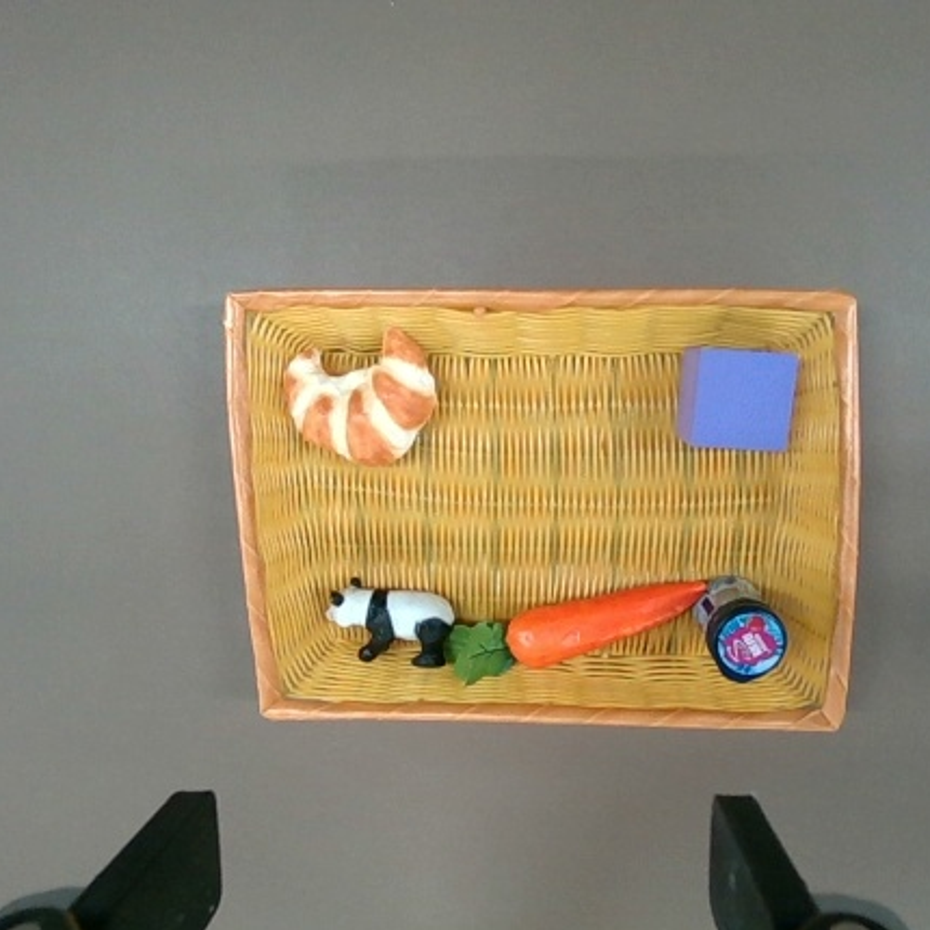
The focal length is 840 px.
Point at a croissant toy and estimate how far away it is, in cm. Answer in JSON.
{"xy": [368, 412], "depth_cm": 54.6}
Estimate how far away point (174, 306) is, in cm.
58.7
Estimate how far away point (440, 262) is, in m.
0.57
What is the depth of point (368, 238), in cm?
57.3
